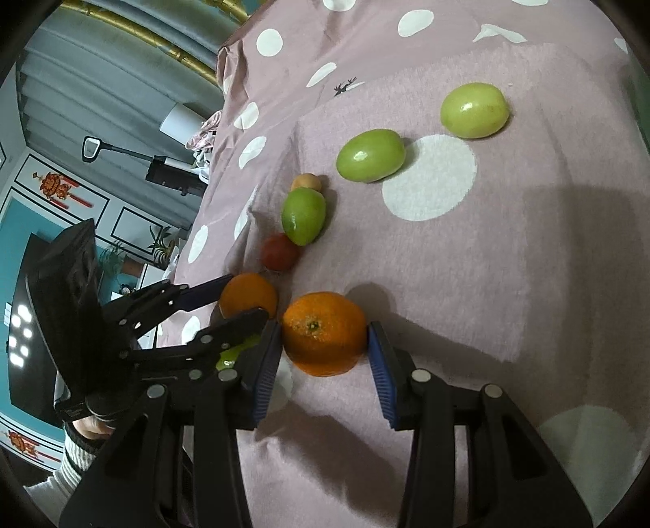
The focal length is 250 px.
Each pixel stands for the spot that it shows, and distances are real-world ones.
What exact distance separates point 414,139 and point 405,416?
0.580 feet

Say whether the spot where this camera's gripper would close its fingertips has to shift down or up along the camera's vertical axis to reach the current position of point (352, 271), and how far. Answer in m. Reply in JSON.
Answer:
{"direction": "up", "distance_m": 0.032}

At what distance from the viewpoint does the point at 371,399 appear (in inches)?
4.51

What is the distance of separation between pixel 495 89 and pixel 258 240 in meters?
0.218

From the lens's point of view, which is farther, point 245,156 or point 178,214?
point 178,214

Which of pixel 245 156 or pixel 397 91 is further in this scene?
pixel 245 156

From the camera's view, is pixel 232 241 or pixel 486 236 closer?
pixel 486 236

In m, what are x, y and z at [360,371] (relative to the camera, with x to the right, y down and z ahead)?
(0.018, 0.057, 0.126)

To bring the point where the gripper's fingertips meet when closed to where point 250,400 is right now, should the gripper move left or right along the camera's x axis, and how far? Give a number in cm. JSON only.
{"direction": "left", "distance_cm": 2.6}

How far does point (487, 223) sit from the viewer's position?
0.108 meters

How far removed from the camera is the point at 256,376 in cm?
7.8

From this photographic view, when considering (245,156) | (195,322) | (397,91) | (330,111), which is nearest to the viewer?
(397,91)

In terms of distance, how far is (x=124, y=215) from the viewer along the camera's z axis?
1.759 meters

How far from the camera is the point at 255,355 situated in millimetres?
88

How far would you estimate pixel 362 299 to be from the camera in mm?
145

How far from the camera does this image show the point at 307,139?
236 mm

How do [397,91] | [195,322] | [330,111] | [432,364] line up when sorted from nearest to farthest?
[432,364], [397,91], [330,111], [195,322]

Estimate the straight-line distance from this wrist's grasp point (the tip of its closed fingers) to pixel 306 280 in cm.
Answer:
6.3

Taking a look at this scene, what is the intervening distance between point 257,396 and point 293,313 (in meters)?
0.049

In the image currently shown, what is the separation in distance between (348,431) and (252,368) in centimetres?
7.1

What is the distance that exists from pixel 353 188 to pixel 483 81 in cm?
13.6

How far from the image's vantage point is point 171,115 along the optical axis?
805 mm

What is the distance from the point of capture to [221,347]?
141mm

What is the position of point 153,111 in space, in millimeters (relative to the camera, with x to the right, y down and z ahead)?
(-949, -846, 923)

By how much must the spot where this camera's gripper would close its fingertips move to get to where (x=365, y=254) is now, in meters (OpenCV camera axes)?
(0.023, -0.043, 0.028)

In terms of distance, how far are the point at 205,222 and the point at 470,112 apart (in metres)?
0.424

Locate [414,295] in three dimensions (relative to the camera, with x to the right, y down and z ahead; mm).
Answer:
(45, 16, 124)
